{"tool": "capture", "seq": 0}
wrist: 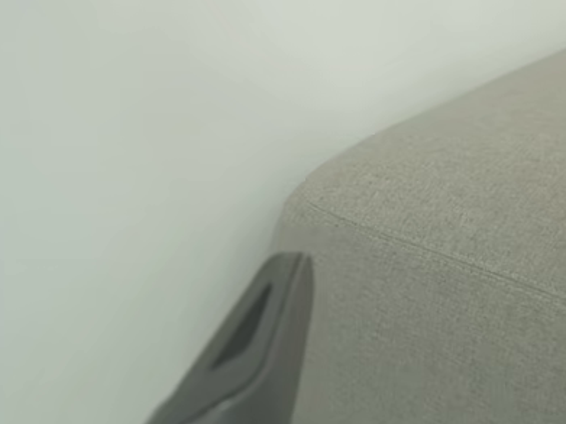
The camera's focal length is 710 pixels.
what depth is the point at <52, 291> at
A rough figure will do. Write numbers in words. fifty-eight centimetres
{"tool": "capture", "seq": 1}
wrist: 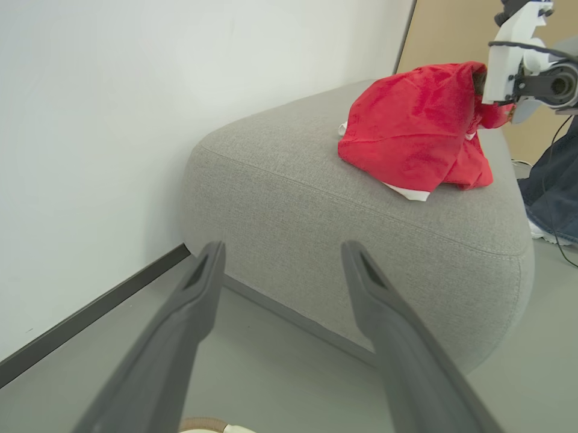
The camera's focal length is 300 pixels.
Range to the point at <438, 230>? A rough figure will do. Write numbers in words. thirty-six centimetres
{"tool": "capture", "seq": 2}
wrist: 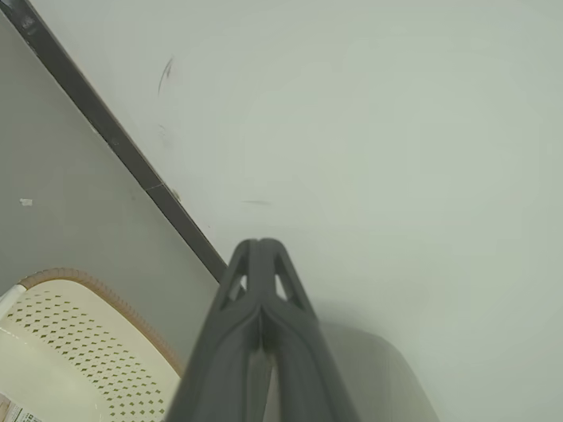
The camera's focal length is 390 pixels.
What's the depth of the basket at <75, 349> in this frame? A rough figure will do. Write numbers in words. forty-five centimetres
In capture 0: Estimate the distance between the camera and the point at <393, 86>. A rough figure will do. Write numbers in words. seventy-seven centimetres
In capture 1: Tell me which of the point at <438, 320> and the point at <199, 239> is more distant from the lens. the point at <199, 239>
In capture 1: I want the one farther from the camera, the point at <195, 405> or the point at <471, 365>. the point at <195, 405>
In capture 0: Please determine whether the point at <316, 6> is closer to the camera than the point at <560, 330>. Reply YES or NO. NO
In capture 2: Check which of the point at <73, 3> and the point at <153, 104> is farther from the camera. the point at <153, 104>
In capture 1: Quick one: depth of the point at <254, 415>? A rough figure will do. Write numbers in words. forty-six centimetres
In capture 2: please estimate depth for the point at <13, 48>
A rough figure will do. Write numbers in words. fifty-three centimetres
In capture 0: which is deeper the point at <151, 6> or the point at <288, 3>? the point at <288, 3>
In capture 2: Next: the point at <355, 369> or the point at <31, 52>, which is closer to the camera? the point at <31, 52>
